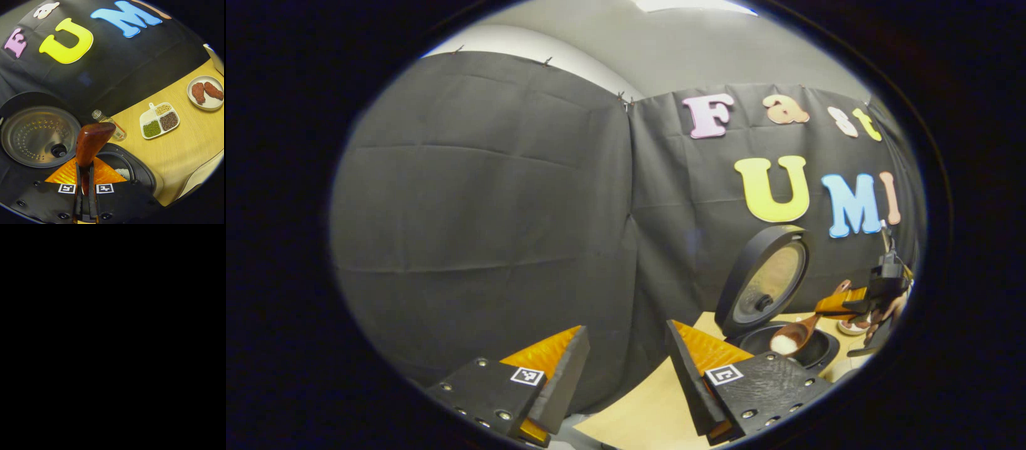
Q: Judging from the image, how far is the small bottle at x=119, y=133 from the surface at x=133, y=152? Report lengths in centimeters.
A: about 12cm
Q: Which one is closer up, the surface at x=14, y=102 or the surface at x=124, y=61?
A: the surface at x=14, y=102
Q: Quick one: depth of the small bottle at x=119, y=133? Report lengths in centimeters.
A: about 44cm
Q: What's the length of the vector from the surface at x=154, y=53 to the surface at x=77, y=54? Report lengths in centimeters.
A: about 43cm
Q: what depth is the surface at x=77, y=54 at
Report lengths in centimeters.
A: about 44cm
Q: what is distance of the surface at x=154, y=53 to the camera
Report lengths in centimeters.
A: about 42cm
